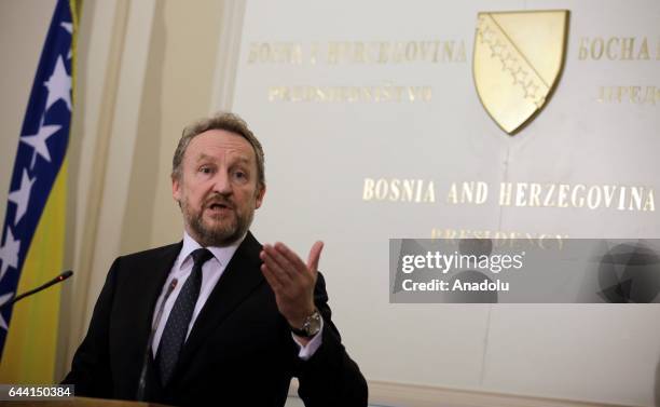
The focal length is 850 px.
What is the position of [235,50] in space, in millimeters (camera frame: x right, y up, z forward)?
(-617, 1001, 5551)

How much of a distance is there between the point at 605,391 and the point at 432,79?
2.01 m

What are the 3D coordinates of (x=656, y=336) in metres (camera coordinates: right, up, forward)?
(1.68, -0.68, 4.37)

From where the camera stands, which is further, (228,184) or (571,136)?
(571,136)

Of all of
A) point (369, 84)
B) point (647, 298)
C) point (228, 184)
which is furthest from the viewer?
point (369, 84)

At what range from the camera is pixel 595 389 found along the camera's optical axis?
4.41 metres

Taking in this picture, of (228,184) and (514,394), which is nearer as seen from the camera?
(228,184)

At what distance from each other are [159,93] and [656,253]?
3.28 meters

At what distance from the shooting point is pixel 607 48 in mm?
4750

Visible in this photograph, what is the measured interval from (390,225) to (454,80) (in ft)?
3.08

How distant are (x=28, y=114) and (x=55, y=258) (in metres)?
0.92

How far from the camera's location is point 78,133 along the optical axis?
18.6 feet

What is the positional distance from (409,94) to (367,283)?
1.16 metres

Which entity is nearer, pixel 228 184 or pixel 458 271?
pixel 228 184

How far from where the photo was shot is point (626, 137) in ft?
15.2

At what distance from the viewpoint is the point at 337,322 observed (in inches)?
194

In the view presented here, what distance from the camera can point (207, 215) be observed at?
9.33 feet

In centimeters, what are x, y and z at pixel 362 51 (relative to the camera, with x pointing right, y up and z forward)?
(20, 94, 525)

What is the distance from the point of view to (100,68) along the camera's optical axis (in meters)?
5.66

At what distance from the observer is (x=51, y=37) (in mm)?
5375

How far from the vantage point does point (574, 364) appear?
177 inches

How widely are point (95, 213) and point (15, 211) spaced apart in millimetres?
578

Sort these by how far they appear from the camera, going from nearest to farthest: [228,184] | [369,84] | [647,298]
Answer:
[228,184] → [647,298] → [369,84]
